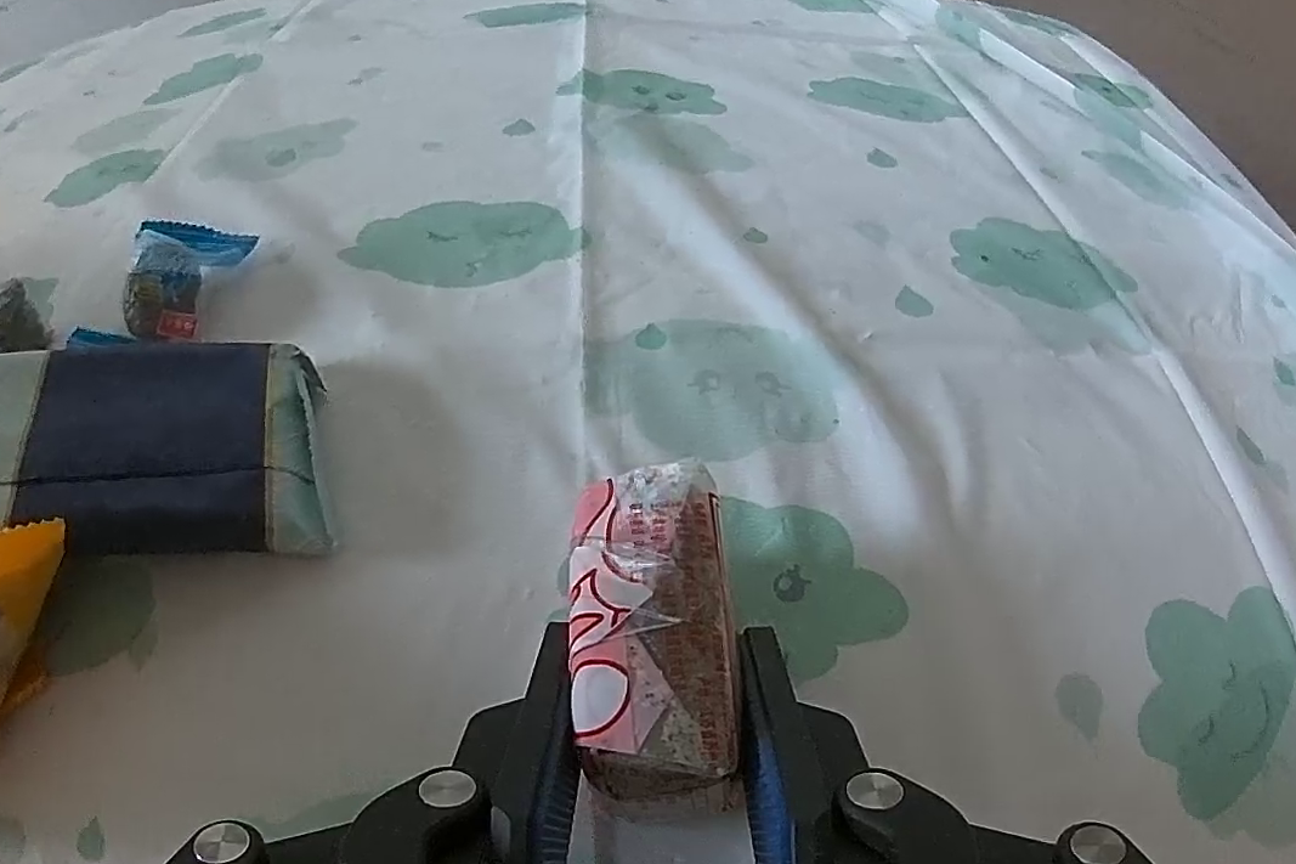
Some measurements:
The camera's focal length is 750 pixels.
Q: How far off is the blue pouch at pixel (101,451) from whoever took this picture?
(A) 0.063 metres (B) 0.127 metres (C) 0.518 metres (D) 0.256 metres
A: B
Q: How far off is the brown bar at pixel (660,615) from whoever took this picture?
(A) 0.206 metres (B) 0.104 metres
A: B
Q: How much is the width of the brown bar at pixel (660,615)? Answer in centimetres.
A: 2.4 centimetres
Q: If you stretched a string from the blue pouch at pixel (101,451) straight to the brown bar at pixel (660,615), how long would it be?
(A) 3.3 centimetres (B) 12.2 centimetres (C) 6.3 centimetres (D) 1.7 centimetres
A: B
